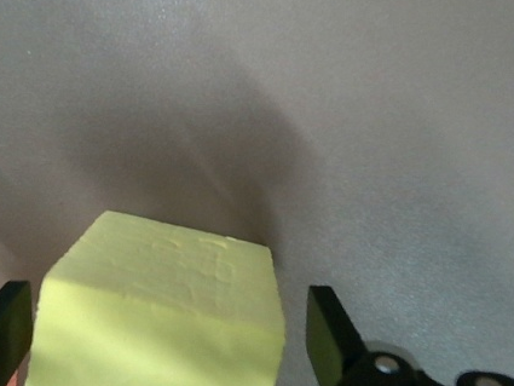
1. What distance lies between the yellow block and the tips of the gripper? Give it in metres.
Close to 0.050 metres.
